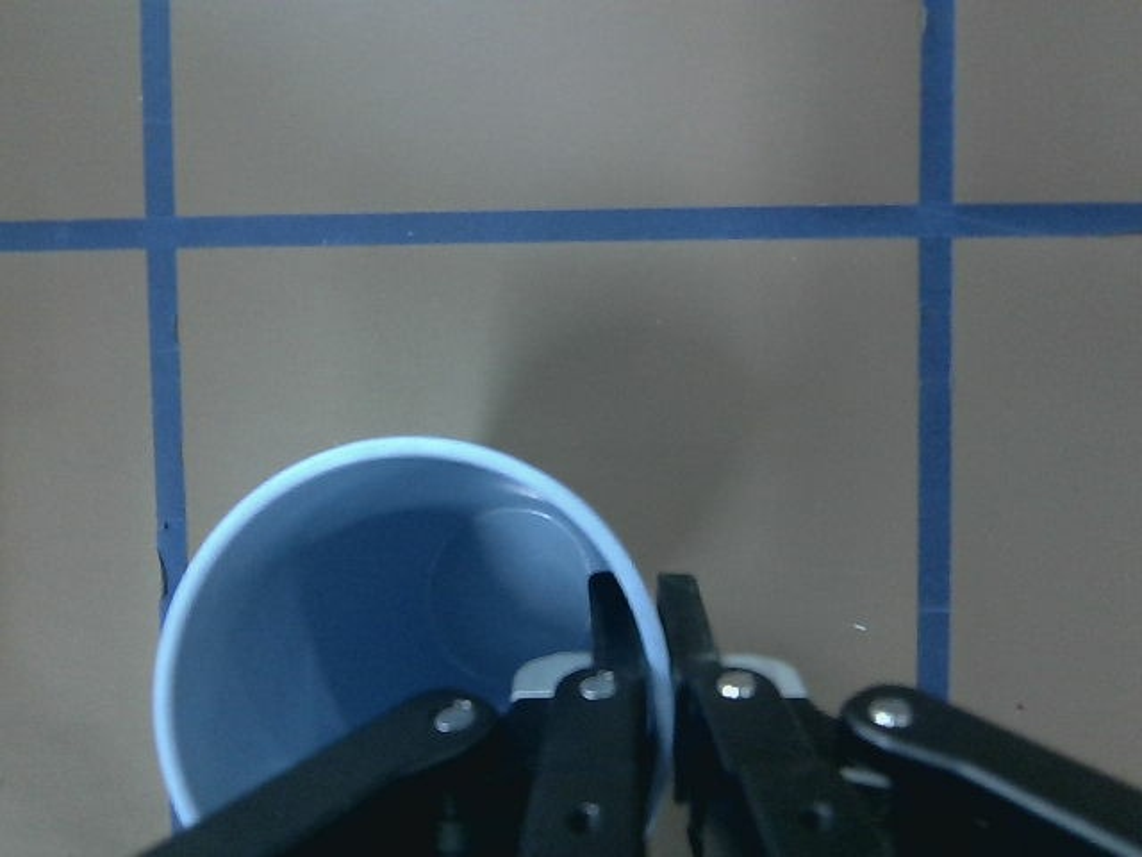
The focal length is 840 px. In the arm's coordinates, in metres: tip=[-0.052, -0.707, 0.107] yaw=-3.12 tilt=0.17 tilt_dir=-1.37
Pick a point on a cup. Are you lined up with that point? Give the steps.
Cup: at (395, 570)
Spot straight below the gripper: (641, 540)
Offset right in the image ≈ -0.061 m
Offset up in the image ≈ 0.001 m
Image right, in the arm's axes = (cos(yaw), sin(yaw)) = (cos(-3.12), sin(-3.12)) = (-1.000, -0.022)
Image up, in the arm's axes = (-sin(yaw), cos(yaw)) = (0.022, -1.000)
Move = offset right * image right + offset up * image up = -0.061 * (-1.000, -0.022) + 0.001 * (0.022, -1.000) = (0.061, 0.000) m
New position = tip + move = (-0.052, -0.707) + (0.061, 0.000) = (0.009, -0.707) m
Distance to move = sqrt(0.061^2 + 0.000^2) = 0.061 m
Lined up (within 0.02 m)? 0.061 >= 0.02, so no
